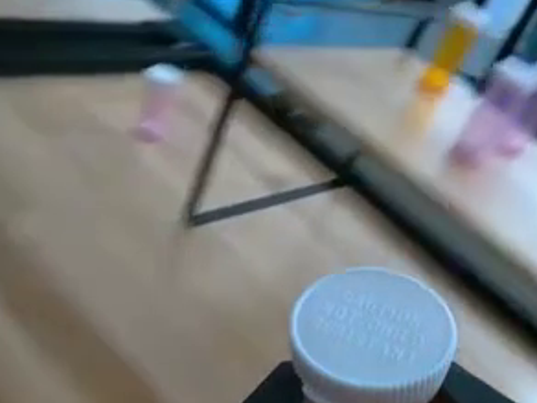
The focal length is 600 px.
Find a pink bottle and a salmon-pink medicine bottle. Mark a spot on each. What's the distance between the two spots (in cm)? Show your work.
Pink bottle: pixel (160, 76), depth ≈ 49.7 cm
Salmon-pink medicine bottle: pixel (372, 326), depth ≈ 8.9 cm
Difference in the image plane ≈ 22.4 cm
Depth difference = 49.7 - 8.9 = 40.8 cm
Straight-line distance = sqrt(difference in the image plane^2 + depth difference^2) = sqrt(22.4^2 + 40.8^2) = 46.5 cm
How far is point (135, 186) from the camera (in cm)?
47.3
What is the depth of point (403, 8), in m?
4.862
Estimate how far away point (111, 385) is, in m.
0.331
